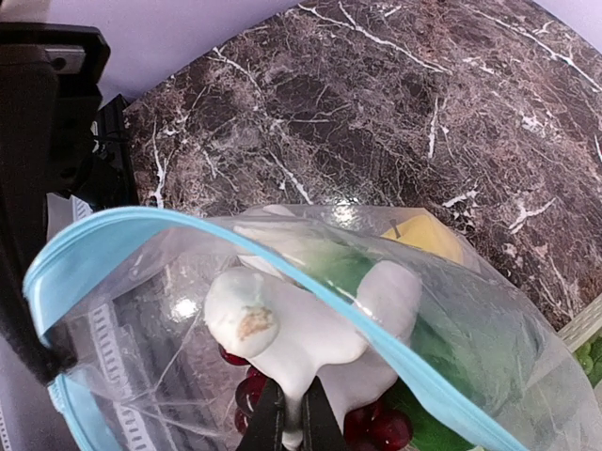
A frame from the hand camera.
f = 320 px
Query: What depth does the camera see the point at (385,83) at?
Result: 353 millimetres
Query: Depth to the point at (340,121), please.
Result: 349 millimetres
Query: If I drew a straight line from the point at (340,121) to the point at (164,115), how long would it be?
Result: 267 millimetres
Query: Ranking the point at (149,40) and the point at (397,125) by distance from the camera, which comes out farther?
Result: The point at (149,40)
Query: Give me the range from the camera to the point at (164,115).
Result: 440 millimetres
Query: how far is the point at (149,40) from the point at (206,97) in real life
Result: 164 millimetres
Query: I want to know how far the point at (206,97) is from the camera.
Result: 425 millimetres
Query: What's the depth to the point at (210,86)?
Result: 431 millimetres
